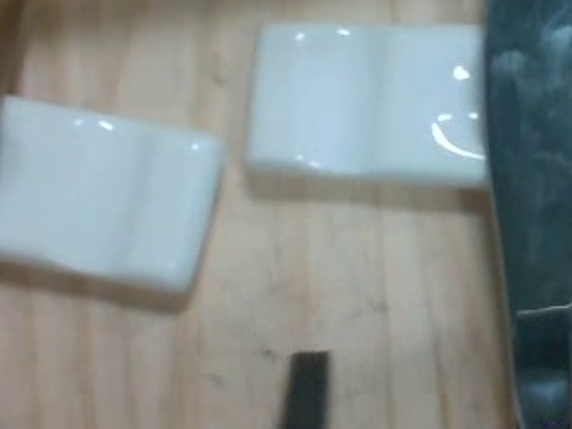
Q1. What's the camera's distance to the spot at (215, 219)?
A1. ~23.4 cm

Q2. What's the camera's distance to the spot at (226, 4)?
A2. ~24.3 cm

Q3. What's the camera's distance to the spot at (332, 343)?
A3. ~22.6 cm

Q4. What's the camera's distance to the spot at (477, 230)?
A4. ~22.3 cm

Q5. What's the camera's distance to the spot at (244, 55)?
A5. ~24.0 cm

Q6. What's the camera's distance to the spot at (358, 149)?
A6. ~22.3 cm

